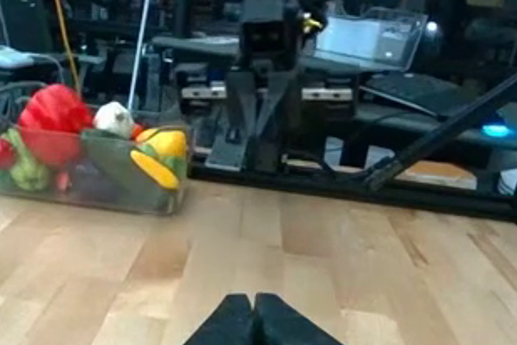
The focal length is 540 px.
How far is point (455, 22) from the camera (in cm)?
336.2
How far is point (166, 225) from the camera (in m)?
0.596
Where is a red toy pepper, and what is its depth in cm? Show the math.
Location: (56, 116)
Endpoints: (30, 100), (81, 151)
Size in pixels = √((81 - 30)² + (151 - 100)²) = 72 px
Real size ≈ 8.4 cm
Depth = focal length · real size / size in pixels = 540 · 8.4 / 72 = 63.0 cm
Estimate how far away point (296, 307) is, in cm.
46.1
